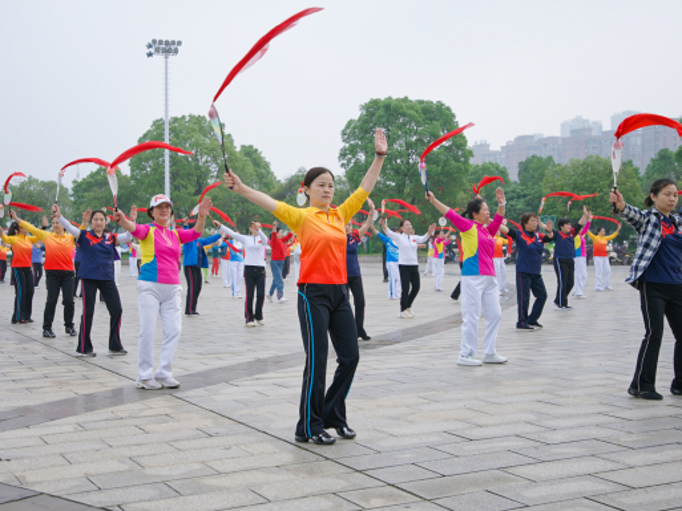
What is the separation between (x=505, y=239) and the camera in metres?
19.7

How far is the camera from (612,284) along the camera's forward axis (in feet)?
83.9

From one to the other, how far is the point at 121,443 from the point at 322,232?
2118 millimetres

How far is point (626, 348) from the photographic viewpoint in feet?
32.1

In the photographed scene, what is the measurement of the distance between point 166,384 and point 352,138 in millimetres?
54320

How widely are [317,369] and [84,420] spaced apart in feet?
7.11

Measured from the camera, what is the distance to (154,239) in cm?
757

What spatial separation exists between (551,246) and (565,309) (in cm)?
3233

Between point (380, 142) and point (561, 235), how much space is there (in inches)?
439

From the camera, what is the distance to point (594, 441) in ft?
16.4

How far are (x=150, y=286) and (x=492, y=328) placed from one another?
4.16 metres

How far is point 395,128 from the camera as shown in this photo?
191 feet

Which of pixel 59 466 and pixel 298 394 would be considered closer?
pixel 59 466

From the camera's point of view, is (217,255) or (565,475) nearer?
(565,475)

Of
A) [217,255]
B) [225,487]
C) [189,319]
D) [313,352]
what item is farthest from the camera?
[217,255]

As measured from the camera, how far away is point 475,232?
8.77 metres

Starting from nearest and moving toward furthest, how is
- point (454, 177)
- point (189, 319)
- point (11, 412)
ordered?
point (11, 412) → point (189, 319) → point (454, 177)

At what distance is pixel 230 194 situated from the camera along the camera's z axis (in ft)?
207

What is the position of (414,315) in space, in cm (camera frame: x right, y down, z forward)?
(155, 127, 1490)

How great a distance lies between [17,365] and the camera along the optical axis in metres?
8.76

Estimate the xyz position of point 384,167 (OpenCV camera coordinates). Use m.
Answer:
(3.64, -7.31, 58.23)

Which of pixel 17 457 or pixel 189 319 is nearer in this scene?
pixel 17 457

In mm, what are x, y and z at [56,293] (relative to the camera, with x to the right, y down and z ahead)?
(-4897, 663, 11816)
